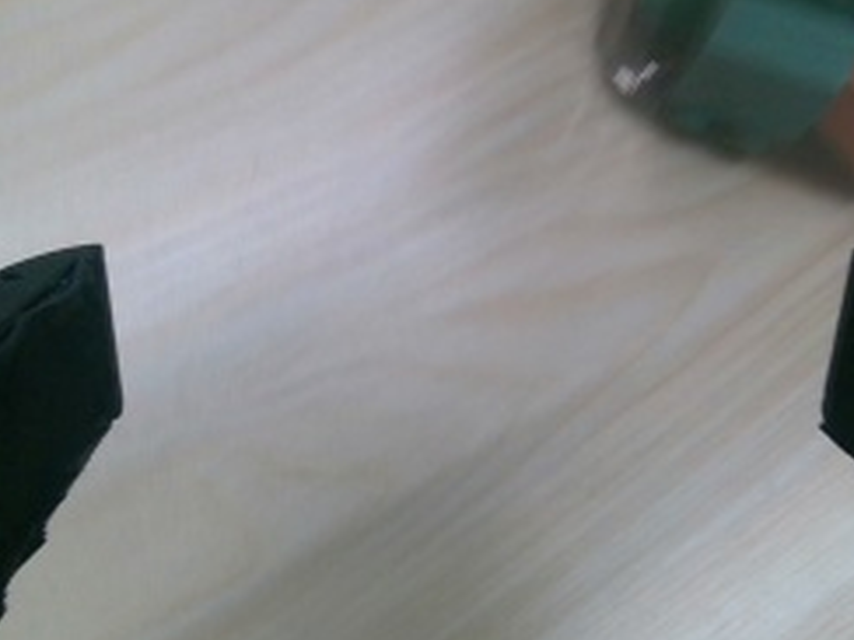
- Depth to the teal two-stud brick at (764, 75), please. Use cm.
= 17.6
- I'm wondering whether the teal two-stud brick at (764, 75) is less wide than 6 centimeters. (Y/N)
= Y
